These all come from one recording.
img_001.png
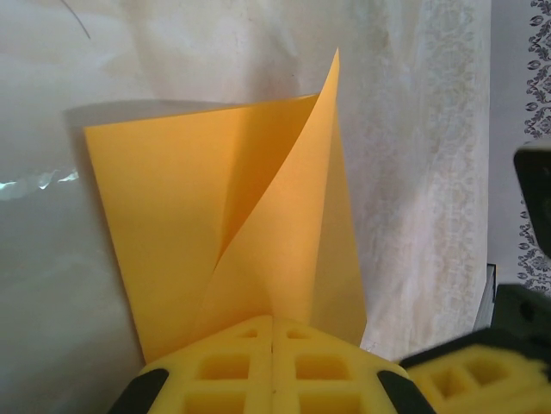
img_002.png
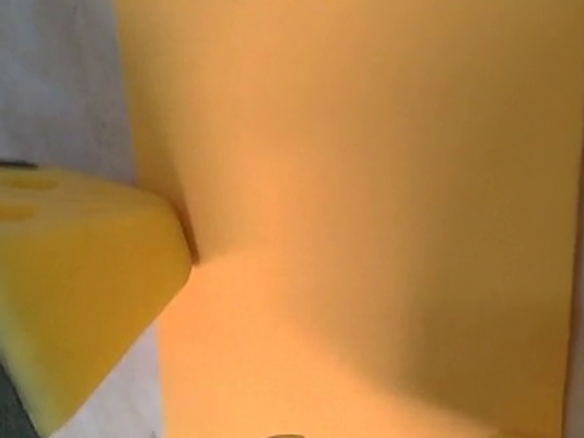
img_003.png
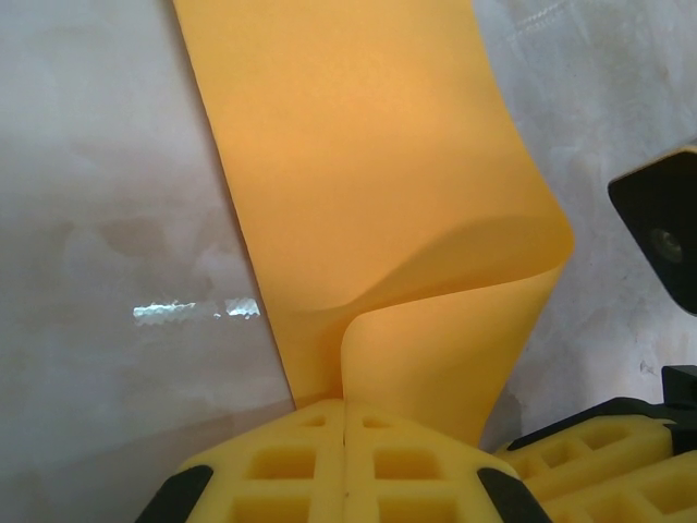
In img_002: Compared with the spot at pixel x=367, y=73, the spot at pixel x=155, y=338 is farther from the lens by 66 millimetres.
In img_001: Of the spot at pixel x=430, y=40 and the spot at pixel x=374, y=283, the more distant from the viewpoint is the spot at pixel x=430, y=40.
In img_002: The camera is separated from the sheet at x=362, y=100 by 87 millimetres.
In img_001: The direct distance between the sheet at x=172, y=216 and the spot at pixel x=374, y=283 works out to 129 millimetres.
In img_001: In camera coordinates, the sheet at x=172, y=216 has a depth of 74 millimetres.
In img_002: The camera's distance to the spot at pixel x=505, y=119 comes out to 72 millimetres.
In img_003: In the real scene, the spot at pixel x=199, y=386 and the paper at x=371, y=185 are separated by 59 millimetres, point to point.
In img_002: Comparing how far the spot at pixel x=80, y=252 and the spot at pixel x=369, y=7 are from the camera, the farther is the spot at pixel x=80, y=252.
